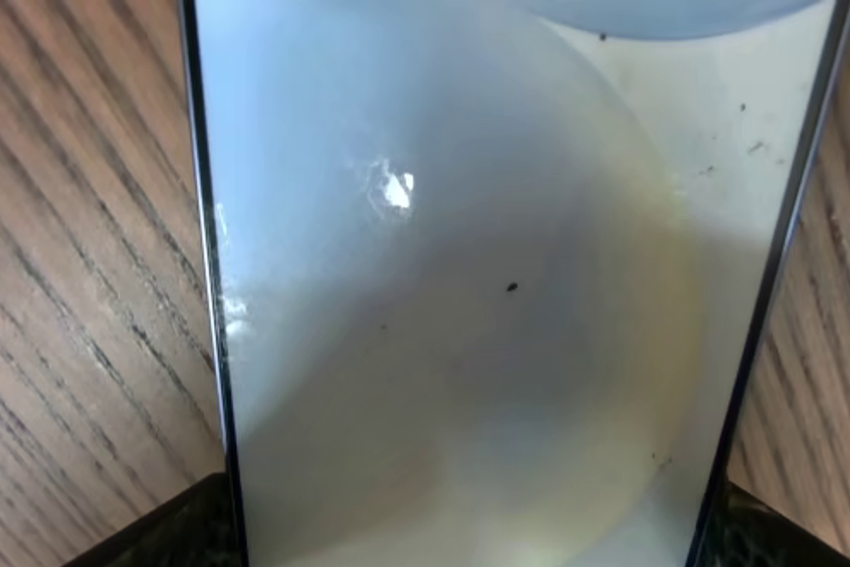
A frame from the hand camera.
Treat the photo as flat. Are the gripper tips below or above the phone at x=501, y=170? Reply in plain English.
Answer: In the photo, the gripper tips are below the phone at x=501, y=170.
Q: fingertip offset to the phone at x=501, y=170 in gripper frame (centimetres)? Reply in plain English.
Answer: 0 cm to the right, 6 cm up and 0 cm forward, relative to the hand.
